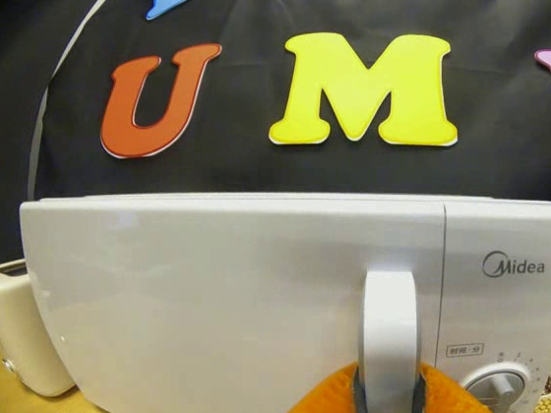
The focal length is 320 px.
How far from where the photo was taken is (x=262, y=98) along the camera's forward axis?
0.604 m

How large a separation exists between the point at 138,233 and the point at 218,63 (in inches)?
23.34

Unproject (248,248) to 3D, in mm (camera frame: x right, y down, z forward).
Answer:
(-13, 22, 147)

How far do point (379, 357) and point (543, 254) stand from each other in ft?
0.305

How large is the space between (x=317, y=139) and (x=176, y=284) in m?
0.466

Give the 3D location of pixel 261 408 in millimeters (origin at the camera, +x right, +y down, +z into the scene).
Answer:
(-21, 129, 150)

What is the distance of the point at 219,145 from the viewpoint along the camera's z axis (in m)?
0.615

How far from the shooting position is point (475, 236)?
11.2cm

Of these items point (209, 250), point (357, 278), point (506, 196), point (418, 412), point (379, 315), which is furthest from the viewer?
point (506, 196)

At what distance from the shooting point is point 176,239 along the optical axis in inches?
6.37

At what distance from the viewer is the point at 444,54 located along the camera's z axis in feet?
1.696

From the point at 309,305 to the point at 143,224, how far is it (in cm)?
10.7

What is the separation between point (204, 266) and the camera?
0.512ft

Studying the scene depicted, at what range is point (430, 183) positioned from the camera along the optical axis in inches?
20.01

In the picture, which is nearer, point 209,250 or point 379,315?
point 379,315

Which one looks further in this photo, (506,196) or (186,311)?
(506,196)

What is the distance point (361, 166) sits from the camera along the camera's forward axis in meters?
0.547

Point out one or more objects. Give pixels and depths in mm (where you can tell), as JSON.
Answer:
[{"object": "cream toaster", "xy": [21, 326]}, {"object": "white microwave", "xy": [232, 312], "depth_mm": 153}]
